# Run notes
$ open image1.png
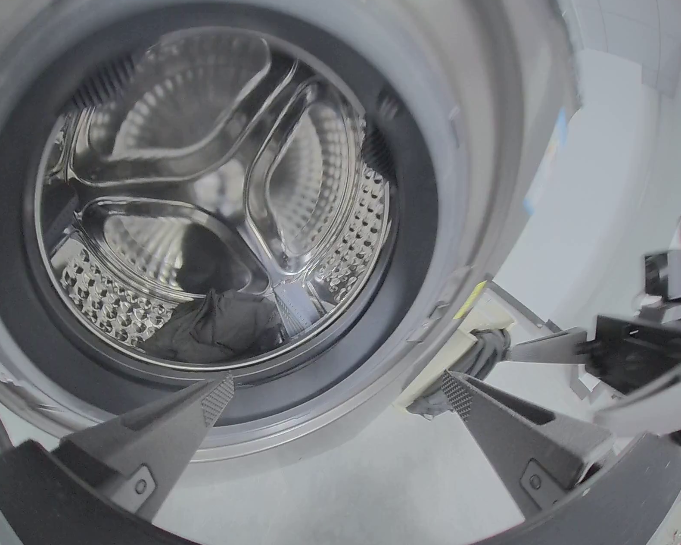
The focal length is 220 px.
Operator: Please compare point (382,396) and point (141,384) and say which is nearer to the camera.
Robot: point (141,384)
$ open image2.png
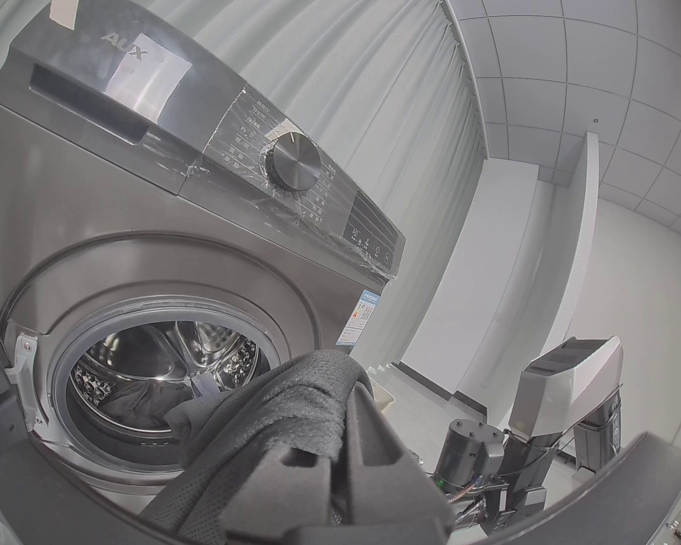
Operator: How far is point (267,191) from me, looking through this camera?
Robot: 19.8 cm
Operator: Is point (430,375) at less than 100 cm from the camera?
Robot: no
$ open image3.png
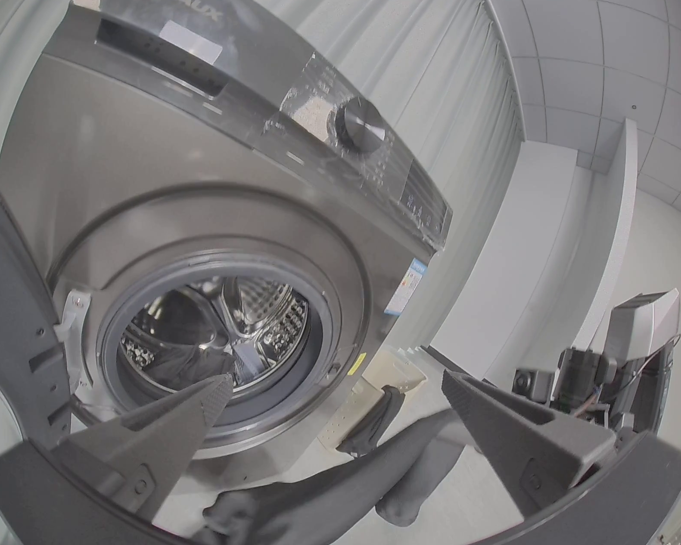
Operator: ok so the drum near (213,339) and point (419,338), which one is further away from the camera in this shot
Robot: point (419,338)
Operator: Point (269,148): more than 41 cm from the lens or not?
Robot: no
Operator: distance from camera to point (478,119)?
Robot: 126.2 cm
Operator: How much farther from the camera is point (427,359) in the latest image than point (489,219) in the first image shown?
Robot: 201.2 cm
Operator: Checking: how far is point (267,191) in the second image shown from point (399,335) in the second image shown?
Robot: 216.2 cm
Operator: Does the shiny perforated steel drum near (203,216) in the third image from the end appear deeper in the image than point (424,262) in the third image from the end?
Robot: yes
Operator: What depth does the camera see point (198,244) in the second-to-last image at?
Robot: 18.7 cm
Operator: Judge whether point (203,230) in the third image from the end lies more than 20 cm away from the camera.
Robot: yes
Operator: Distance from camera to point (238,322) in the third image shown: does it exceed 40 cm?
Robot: yes
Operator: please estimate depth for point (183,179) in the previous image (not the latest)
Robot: 14.9 cm
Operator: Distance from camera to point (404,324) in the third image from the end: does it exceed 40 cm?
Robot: no
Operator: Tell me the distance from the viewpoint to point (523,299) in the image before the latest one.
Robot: 200.4 cm
